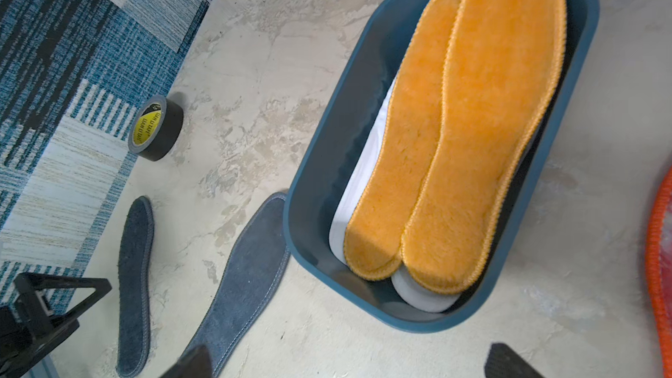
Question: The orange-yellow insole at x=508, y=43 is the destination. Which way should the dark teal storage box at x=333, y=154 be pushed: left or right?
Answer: Right

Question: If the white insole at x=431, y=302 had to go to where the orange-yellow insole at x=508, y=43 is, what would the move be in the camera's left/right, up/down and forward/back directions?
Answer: 5.2 cm to the right, then 17.4 cm up, then 0.7 cm back

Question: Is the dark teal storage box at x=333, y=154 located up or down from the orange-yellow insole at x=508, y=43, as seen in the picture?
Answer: Down

